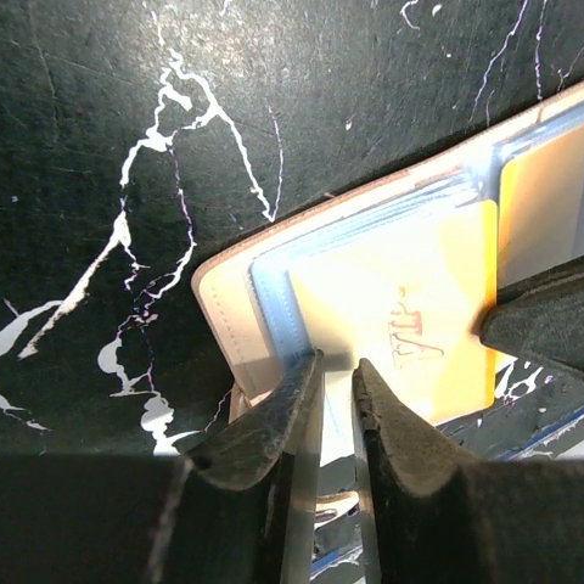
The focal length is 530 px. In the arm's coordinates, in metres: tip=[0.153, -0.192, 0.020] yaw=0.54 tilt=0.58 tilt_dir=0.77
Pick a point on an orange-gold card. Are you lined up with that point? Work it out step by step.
Orange-gold card: pixel (408, 304)
Going straight down, the gripper lands at: (318, 340)
Error right in the image ≈ 0.022 m
Error up in the image ≈ 0.012 m
Image right, in the arm's axes = (cos(yaw), sin(yaw)) = (cos(0.54), sin(0.54)) = (0.858, 0.514)
Image up, in the arm's axes = (-sin(yaw), cos(yaw)) = (-0.514, 0.858)
Move = error right * image right + error up * image up = 0.022 * (0.858, 0.514) + 0.012 * (-0.514, 0.858) = (0.013, 0.022) m
Target = tip + move = (0.153, -0.192) + (0.013, 0.022) = (0.166, -0.170) m
Length of the move = sqrt(0.013^2 + 0.022^2) = 0.026 m
Lined up (within 0.02 m)? 0.026 >= 0.02, so no
